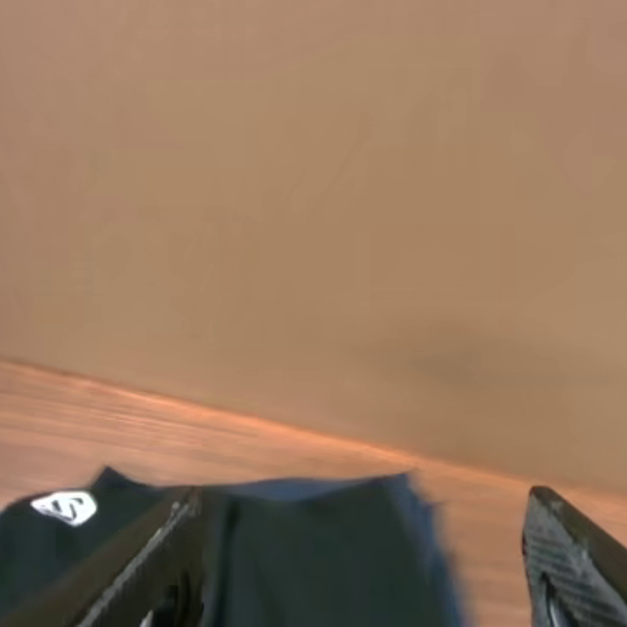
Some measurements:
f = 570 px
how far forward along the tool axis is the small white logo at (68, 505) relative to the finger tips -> 5.7 inches
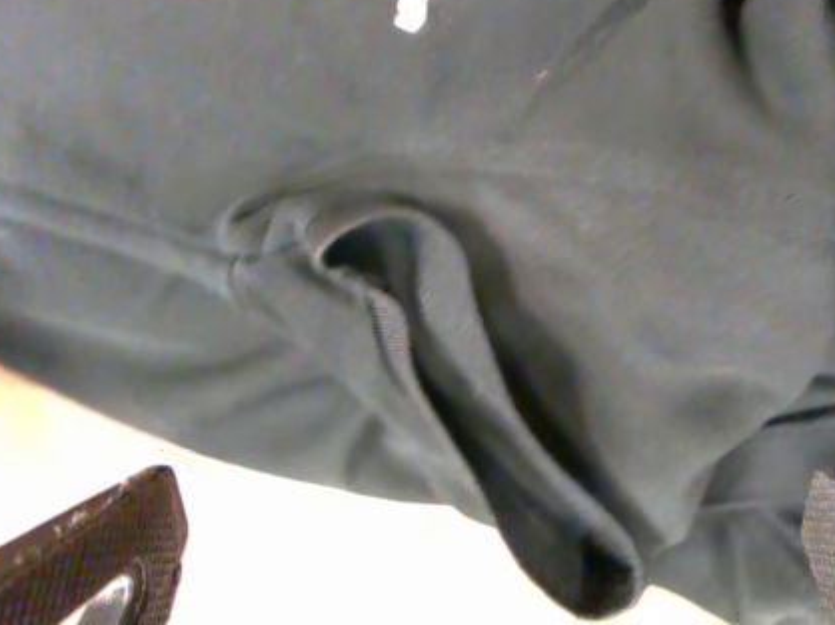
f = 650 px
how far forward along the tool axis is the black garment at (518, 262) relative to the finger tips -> 4.4 inches
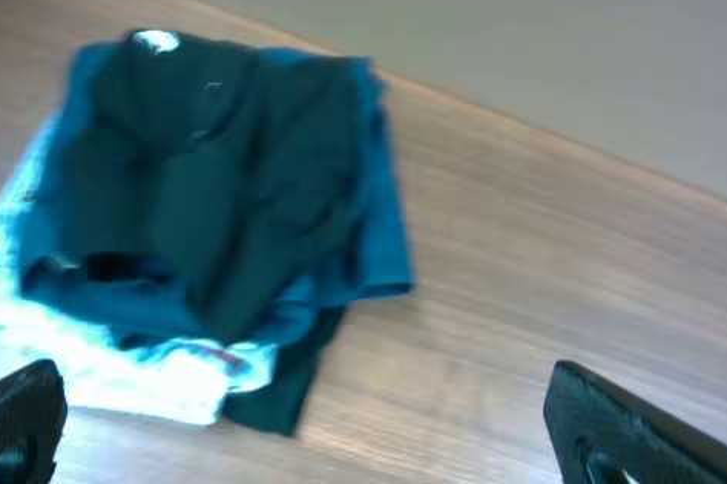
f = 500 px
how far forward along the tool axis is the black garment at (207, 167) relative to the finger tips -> 8.0 inches
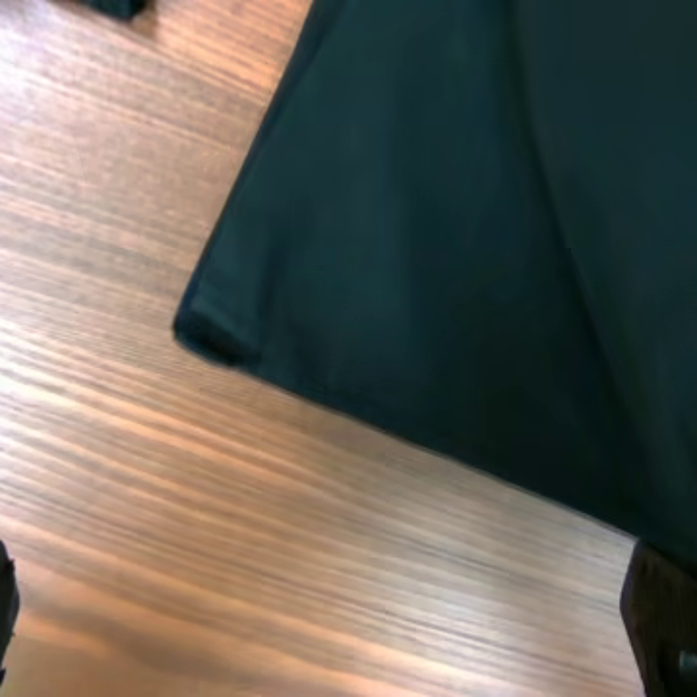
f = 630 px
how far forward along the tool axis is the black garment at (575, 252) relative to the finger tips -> 7.4 inches
